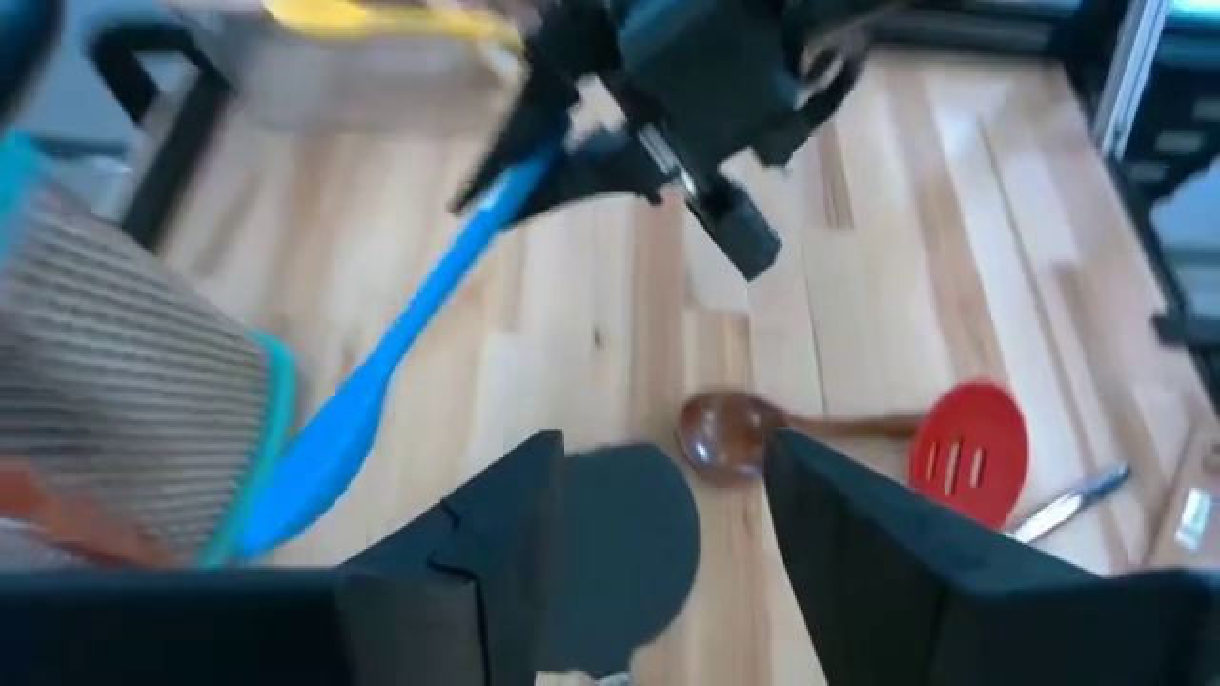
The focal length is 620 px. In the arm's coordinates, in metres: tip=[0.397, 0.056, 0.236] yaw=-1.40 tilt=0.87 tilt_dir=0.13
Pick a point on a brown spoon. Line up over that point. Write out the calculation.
Brown spoon: pixel (727, 418)
Where the gripper would land: (614, 616)
Error right in the picture ≈ 0.064 m
Error up in the picture ≈ 0.105 m
Picture right, in the arm's axes = (cos(yaw), sin(yaw)) = (cos(-1.40), sin(-1.40)) = (0.170, -0.985)
Picture up, in the arm's axes = (-sin(yaw), cos(yaw)) = (0.985, 0.170)
Move = error right * picture right + error up * picture up = 0.064 * (0.170, -0.985) + 0.105 * (0.985, 0.170) = (0.114, -0.045) m
Target = tip + move = (0.397, 0.056) + (0.114, -0.045) = (0.511, 0.011) m
Distance to move = sqrt(0.114^2 + (-0.045)^2) = 0.123 m
Lined up already (within 0.02 m)? 0.123 >= 0.02, so no
